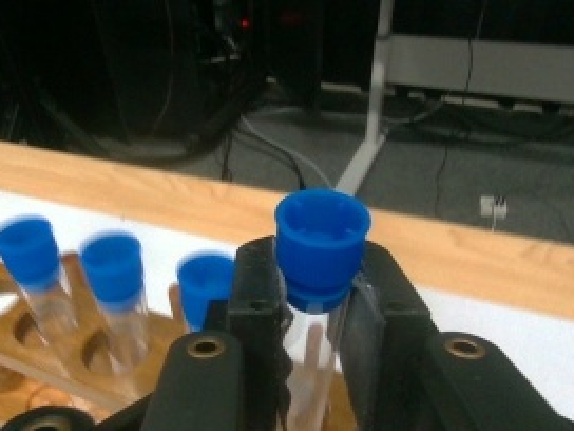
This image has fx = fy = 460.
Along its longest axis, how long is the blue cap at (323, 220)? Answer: 20 millimetres.
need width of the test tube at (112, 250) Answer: 14 millimetres.
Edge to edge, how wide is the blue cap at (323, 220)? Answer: 12 millimetres.
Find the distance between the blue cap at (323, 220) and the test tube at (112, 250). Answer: 74 millimetres.
